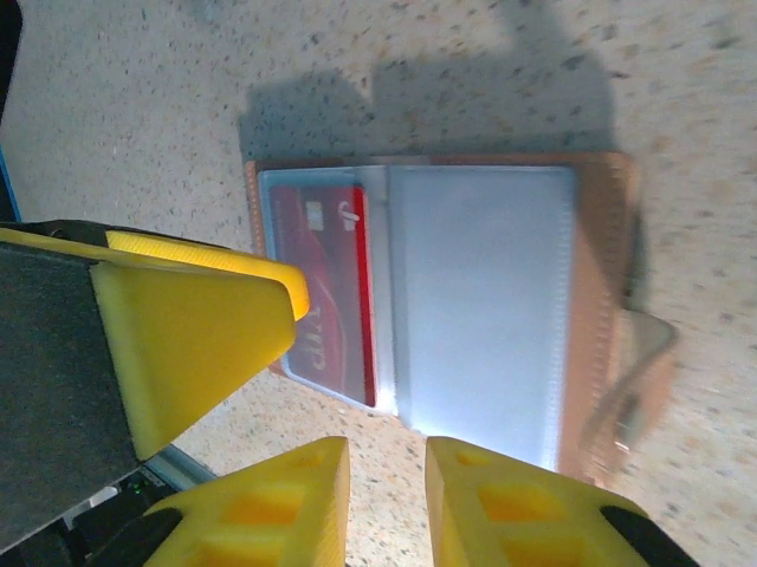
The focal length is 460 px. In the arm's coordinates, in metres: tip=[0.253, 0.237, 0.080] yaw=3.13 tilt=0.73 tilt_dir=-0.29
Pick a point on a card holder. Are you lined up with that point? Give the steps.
Card holder: pixel (473, 319)
Where the gripper would land if lowered straight down: (520, 360)
Gap right in the picture ~ -0.016 m
Gap up in the picture ~ 0.010 m
Picture right, in the arm's axes = (cos(yaw), sin(yaw)) = (cos(3.13), sin(3.13)) = (-1.000, 0.012)
Picture up, in the arm's axes = (-sin(yaw), cos(yaw)) = (-0.012, -1.000)
Move = gap right * picture right + gap up * picture up = -0.016 * (-1.000, 0.012) + 0.010 * (-0.012, -1.000) = (0.016, -0.010) m
New position = tip + move = (0.253, 0.237) + (0.016, -0.010) = (0.269, 0.227) m
Length of the move = sqrt(0.016**2 + (-0.010)**2) = 0.019 m
Lined up (within 0.02 m)? 0.019 < 0.02, so yes
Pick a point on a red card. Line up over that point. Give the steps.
Red card: pixel (337, 272)
Where the gripper would land if lowered straight down: (520, 360)
Gap right in the picture ~ -0.073 m
Gap up in the picture ~ 0.017 m
Picture right, in the arm's axes = (cos(yaw), sin(yaw)) = (cos(3.13), sin(3.13)) = (-1.000, 0.012)
Picture up, in the arm's axes = (-sin(yaw), cos(yaw)) = (-0.012, -1.000)
Move = gap right * picture right + gap up * picture up = -0.073 * (-1.000, 0.012) + 0.017 * (-0.012, -1.000) = (0.073, -0.018) m
New position = tip + move = (0.253, 0.237) + (0.073, -0.018) = (0.326, 0.219) m
Length of the move = sqrt(0.073**2 + (-0.018)**2) = 0.075 m
Lined up already (within 0.02 m)? 0.075 >= 0.02, so no
